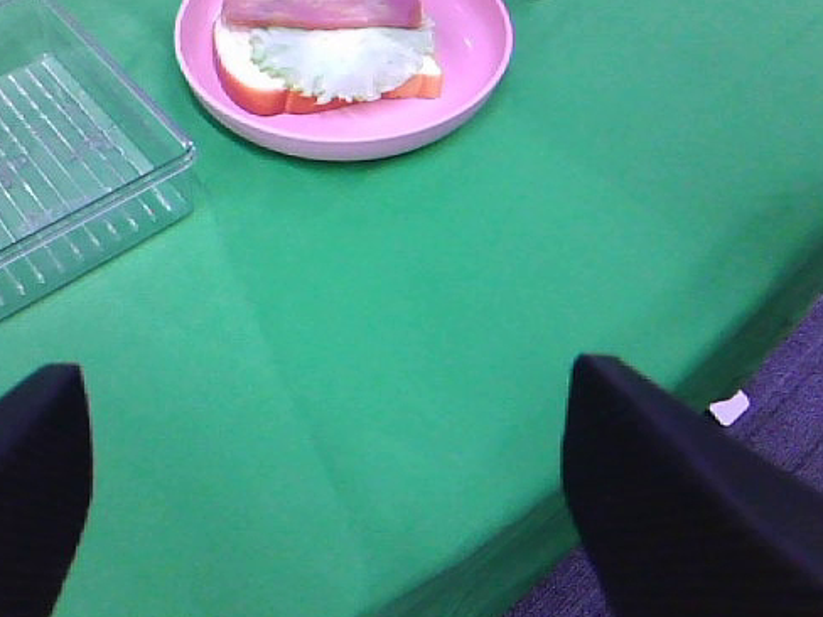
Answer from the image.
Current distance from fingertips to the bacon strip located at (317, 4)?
44 centimetres
